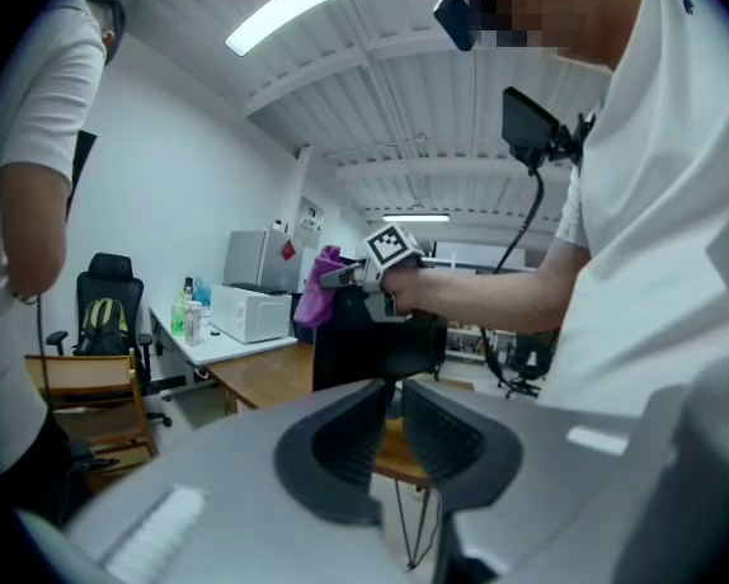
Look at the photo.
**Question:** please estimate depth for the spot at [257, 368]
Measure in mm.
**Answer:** Around 686 millimetres

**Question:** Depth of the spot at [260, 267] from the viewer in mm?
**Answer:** Around 1394 millimetres

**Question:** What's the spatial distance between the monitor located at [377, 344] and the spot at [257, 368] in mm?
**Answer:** Around 519 millimetres

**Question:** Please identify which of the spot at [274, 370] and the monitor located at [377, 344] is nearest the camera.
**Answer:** The monitor located at [377, 344]

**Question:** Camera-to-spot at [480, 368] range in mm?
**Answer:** Around 2488 millimetres

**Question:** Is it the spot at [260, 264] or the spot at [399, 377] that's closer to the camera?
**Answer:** The spot at [399, 377]

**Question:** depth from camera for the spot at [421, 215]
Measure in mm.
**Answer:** Around 2744 millimetres

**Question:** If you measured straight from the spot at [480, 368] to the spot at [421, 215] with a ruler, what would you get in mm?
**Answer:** Around 2539 millimetres

